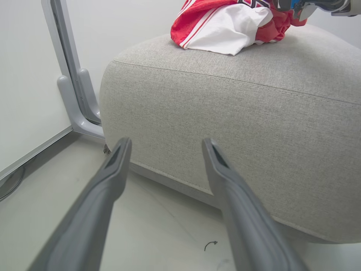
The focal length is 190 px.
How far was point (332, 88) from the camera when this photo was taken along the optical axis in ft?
0.766

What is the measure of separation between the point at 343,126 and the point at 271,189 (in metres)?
0.129

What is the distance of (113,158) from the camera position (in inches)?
3.41

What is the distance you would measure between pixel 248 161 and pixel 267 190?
60 mm

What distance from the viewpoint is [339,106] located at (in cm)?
22.5

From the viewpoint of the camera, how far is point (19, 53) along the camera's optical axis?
39.8 centimetres

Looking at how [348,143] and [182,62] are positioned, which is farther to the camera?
[182,62]

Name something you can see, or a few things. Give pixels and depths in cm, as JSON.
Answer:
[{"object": "small dark scrap", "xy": [214, 242], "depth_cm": 40.5}]

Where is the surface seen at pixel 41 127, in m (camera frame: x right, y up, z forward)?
(-0.398, 0.022, 0.504)

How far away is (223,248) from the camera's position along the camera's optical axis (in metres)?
0.398

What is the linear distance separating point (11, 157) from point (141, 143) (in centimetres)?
36.8

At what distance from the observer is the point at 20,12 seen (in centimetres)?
37.7

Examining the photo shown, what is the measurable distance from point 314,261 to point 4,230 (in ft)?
2.233

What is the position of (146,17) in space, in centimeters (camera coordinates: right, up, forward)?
(-15.2, 53.6, 81.1)

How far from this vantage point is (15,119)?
43.4 cm

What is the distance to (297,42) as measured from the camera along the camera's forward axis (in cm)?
33.1

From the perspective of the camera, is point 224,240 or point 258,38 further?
point 224,240

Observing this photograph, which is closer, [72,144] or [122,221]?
[122,221]
